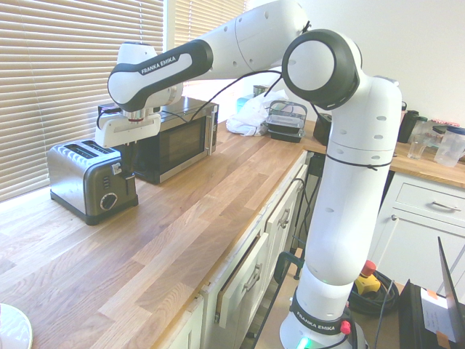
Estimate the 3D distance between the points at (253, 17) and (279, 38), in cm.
5.9
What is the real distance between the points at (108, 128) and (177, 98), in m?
0.185
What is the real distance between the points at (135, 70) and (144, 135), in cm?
28.2
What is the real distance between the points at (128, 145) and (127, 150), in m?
0.015
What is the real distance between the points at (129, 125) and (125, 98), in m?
0.183
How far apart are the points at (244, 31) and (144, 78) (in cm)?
21.4
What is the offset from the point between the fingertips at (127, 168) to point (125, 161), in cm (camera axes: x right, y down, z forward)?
0.3, -2.0, -2.4
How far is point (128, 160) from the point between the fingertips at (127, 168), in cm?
3.8
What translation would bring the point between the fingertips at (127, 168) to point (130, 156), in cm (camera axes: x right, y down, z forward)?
1.8, -3.3, -2.7
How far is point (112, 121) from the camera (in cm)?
71.3
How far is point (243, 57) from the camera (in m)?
0.521
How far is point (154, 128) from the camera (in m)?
0.852
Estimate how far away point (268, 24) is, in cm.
47.8
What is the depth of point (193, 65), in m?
0.526
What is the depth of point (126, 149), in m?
0.802
